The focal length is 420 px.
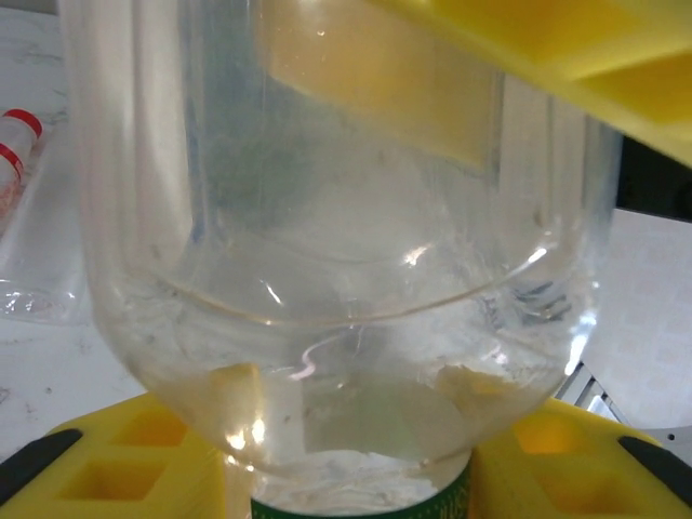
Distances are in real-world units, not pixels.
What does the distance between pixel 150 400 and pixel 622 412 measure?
32.04 inches

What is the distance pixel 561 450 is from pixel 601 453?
1.3 cm

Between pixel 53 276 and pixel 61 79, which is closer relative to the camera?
pixel 53 276

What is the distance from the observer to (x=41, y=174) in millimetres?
388

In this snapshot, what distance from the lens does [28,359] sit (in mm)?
307

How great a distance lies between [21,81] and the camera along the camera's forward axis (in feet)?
1.410

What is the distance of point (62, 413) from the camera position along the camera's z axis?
30.0cm

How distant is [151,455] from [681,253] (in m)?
0.718

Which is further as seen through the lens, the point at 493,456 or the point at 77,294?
the point at 77,294

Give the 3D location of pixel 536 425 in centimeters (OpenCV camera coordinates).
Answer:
(3.3, 2.9, 7.2)

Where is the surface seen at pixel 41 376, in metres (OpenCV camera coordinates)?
(-0.221, 0.087, 0.305)

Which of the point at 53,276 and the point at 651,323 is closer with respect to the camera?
the point at 53,276

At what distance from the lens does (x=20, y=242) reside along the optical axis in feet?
1.139

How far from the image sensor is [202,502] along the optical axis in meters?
0.061

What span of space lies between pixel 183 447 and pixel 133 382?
317mm

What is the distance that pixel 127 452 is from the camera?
5.9cm

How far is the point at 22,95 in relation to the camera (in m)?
0.422
